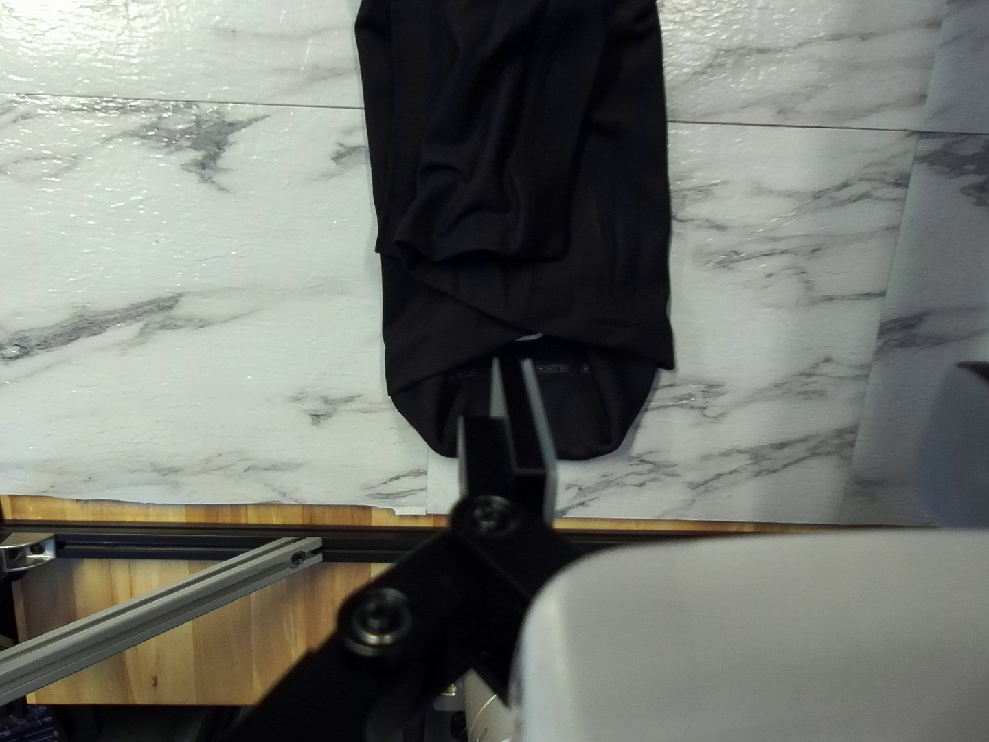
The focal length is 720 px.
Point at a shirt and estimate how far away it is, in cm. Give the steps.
Position in the image: (529, 295)
Endpoints: (377, 234), (670, 220)
Span in pixels = √((670 − 377)² + (234 − 220)²) = 293 px
True span ≈ 18.8 cm
Depth = focal length × true span ÷ span in pixels = 720 × 18.8 ÷ 293 = 46.2 cm
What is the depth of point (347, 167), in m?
0.461
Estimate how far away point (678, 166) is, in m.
0.467
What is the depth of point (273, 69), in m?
0.445
